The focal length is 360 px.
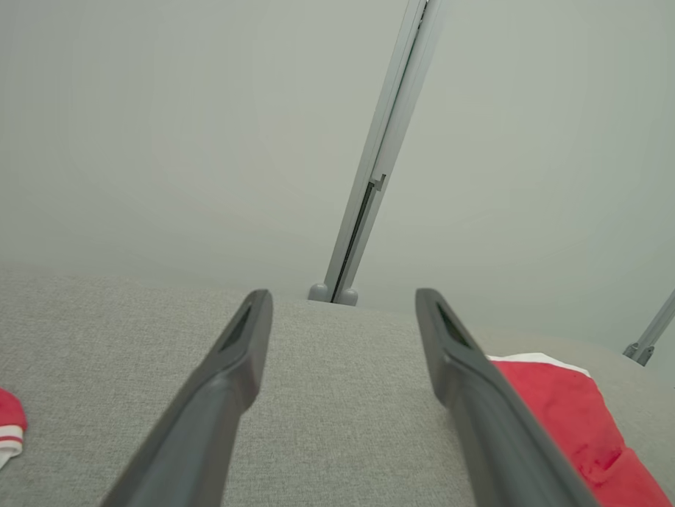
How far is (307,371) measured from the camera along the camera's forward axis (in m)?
0.313

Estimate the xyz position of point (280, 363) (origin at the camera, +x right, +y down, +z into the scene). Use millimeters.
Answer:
(-50, 98, 315)

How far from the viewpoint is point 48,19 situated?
53.3 cm

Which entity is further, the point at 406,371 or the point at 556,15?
the point at 556,15

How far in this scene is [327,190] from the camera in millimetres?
720

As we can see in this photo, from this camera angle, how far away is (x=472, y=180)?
0.772 meters

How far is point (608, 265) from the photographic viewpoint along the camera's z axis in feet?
3.057

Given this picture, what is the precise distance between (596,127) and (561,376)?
72.8 centimetres

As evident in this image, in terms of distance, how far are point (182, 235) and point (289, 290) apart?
0.238 meters

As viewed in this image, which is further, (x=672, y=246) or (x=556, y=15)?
(x=672, y=246)

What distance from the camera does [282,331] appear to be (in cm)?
36.9

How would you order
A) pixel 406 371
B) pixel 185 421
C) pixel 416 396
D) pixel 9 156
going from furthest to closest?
pixel 9 156 > pixel 406 371 > pixel 416 396 > pixel 185 421

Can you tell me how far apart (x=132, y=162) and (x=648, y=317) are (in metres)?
1.419

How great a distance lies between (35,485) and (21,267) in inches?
10.69

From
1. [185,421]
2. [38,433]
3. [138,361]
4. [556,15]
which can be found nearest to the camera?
[185,421]

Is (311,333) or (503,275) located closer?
(311,333)

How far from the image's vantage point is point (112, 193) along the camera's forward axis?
64.2cm

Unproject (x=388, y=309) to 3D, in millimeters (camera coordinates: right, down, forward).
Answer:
(123, 136, 856)

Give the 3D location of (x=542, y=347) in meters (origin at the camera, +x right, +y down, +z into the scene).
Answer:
(0.313, 0.144, 0.528)

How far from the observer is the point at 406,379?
0.344 metres

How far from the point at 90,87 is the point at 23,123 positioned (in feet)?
0.399

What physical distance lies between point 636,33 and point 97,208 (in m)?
1.108

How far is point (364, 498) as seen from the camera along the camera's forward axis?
21.6cm
